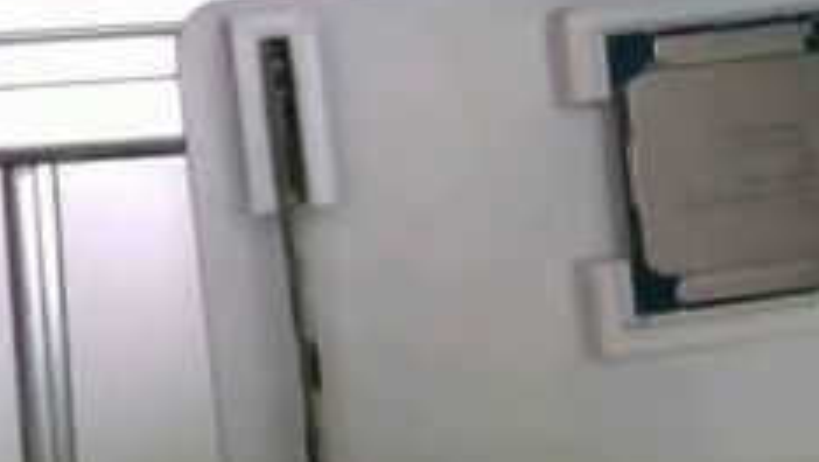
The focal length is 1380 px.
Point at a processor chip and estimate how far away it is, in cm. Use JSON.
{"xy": [736, 120], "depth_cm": 25.1}
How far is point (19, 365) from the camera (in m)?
0.263
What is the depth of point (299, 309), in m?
0.253
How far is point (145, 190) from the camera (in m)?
0.264
